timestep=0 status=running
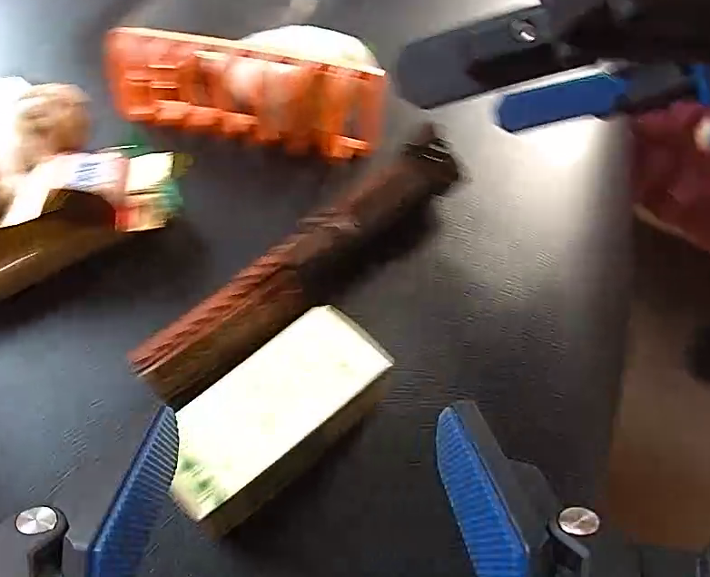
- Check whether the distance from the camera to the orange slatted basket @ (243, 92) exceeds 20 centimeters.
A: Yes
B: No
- A: Yes
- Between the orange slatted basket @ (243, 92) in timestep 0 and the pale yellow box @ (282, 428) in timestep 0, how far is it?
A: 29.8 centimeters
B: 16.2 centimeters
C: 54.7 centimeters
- B: 16.2 centimeters
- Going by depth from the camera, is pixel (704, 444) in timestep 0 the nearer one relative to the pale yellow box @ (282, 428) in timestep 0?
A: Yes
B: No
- B: No
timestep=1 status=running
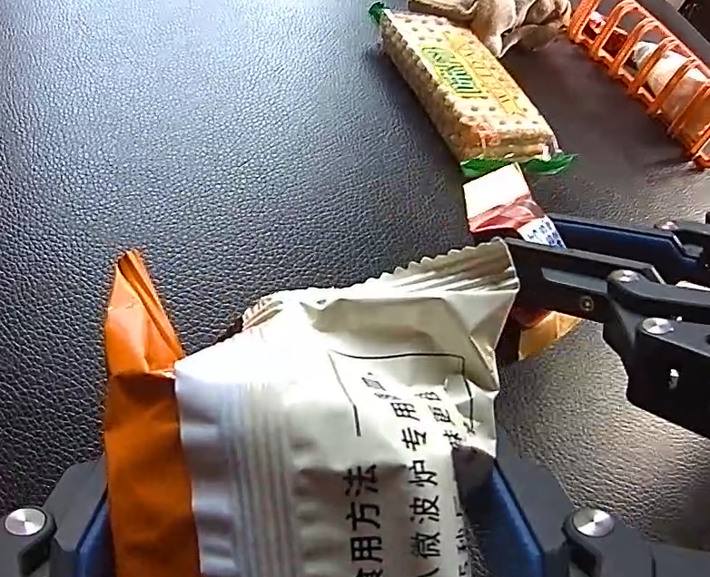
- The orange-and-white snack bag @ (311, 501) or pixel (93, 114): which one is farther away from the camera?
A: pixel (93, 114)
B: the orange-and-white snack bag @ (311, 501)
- A: pixel (93, 114)
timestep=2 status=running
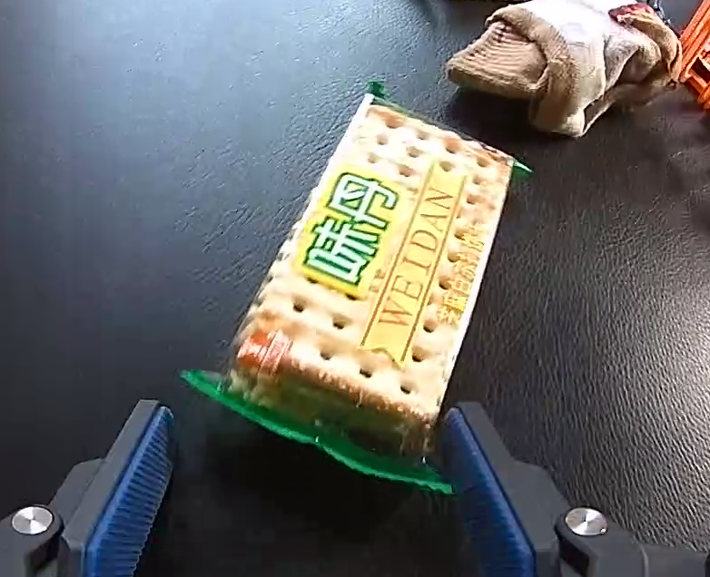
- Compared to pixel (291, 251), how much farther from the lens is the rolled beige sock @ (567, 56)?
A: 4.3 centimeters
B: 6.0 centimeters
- A: 4.3 centimeters
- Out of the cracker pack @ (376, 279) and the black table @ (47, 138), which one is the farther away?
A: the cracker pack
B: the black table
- B: the black table
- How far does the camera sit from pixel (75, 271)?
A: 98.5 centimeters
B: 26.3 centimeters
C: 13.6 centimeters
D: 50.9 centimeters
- C: 13.6 centimeters
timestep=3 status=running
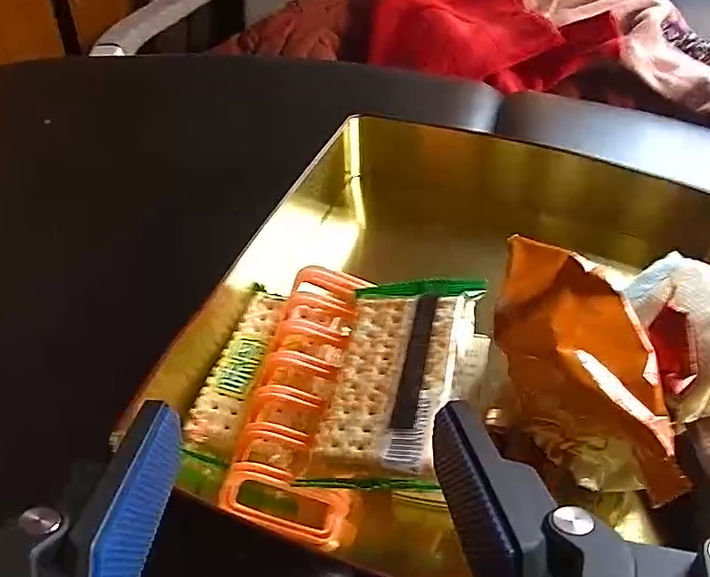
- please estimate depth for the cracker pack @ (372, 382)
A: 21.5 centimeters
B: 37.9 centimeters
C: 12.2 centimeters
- A: 21.5 centimeters
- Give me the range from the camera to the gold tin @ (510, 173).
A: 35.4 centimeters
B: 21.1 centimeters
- A: 35.4 centimeters
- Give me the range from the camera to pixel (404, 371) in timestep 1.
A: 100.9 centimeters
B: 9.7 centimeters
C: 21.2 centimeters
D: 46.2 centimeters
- B: 9.7 centimeters
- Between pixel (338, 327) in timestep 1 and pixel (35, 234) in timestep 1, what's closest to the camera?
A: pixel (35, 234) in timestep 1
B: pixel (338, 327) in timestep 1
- B: pixel (338, 327) in timestep 1
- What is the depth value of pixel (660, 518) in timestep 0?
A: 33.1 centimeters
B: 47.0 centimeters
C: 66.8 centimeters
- C: 66.8 centimeters
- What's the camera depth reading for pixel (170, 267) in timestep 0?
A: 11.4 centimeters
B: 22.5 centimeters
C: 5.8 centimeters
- B: 22.5 centimeters
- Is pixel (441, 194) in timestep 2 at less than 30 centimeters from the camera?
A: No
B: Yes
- B: Yes
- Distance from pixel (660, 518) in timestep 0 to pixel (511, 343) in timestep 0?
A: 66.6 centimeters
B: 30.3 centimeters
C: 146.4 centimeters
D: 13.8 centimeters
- A: 66.6 centimeters
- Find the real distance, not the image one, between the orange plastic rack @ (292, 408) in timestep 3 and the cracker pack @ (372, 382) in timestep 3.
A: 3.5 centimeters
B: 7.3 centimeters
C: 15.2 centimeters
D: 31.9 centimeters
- A: 3.5 centimeters
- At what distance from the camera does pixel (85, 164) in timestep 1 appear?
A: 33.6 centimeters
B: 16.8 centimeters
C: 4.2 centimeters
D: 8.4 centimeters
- B: 16.8 centimeters
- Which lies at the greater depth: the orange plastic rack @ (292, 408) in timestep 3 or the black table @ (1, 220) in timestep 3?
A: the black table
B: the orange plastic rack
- A: the black table
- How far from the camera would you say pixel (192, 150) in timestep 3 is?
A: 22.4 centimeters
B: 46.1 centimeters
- B: 46.1 centimeters
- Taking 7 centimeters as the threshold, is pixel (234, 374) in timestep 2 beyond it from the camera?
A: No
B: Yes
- B: Yes
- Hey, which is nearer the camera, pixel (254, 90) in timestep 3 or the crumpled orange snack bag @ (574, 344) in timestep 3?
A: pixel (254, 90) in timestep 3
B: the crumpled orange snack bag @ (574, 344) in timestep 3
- B: the crumpled orange snack bag @ (574, 344) in timestep 3
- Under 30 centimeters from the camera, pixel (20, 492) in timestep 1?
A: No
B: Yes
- B: Yes
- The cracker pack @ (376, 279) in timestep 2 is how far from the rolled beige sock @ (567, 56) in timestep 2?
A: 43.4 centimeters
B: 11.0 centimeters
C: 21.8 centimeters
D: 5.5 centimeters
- B: 11.0 centimeters
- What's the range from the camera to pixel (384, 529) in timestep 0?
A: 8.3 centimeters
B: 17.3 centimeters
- B: 17.3 centimeters
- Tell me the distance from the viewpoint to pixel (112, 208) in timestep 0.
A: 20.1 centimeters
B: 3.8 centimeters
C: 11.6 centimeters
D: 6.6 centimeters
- A: 20.1 centimeters
